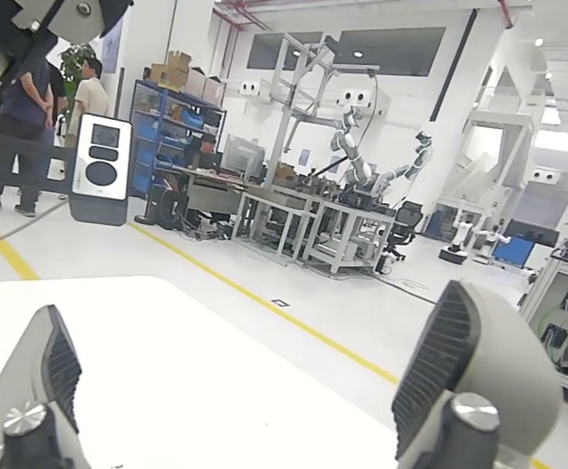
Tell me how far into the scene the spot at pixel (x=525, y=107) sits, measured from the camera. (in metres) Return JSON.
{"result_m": 6.53}
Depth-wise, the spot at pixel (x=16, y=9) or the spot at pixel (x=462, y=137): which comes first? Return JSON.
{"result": "spot at pixel (x=16, y=9)"}
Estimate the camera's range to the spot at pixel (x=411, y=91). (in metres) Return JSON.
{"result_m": 6.47}
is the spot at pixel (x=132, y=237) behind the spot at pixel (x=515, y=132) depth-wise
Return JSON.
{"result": false}
